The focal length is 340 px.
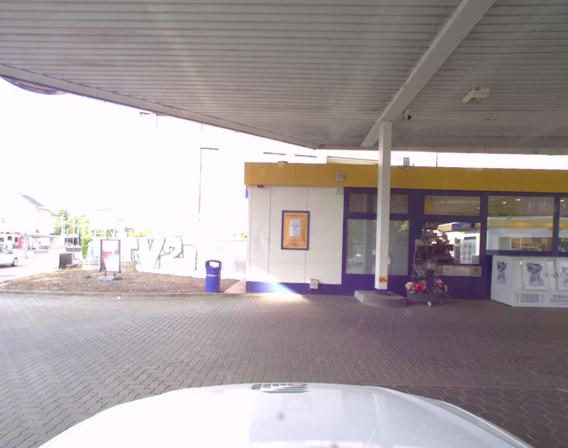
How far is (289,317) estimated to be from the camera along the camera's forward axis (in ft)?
22.2

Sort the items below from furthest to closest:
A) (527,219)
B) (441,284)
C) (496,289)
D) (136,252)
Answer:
(136,252), (527,219), (496,289), (441,284)

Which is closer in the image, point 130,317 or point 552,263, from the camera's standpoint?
point 130,317

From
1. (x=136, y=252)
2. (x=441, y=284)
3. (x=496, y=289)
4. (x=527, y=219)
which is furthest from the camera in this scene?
(x=136, y=252)

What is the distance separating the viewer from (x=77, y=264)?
21.5 meters

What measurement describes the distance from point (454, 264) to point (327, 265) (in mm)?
3392

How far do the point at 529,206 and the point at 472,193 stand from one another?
4230 millimetres

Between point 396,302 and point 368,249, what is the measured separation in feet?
6.58

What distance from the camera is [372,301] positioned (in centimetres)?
789

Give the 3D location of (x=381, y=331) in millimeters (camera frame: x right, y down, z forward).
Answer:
(1698, 1852, 5901)

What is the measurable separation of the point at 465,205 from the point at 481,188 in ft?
9.63

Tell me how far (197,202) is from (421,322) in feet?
117

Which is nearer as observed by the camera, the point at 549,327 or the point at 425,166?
the point at 549,327

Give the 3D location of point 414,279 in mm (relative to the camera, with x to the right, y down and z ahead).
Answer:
(3203, 1375, 8484)

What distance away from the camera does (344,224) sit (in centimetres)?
941

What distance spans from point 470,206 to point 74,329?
40.7ft

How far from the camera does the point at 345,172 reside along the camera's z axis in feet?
30.9

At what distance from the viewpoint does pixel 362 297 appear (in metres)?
8.33

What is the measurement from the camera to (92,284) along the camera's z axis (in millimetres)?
11296

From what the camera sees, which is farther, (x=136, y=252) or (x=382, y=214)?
(x=136, y=252)

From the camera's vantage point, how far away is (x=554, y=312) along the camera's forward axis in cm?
776

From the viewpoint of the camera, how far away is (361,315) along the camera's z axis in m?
7.04

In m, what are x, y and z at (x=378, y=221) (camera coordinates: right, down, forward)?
(2.34, -0.05, 8.65)
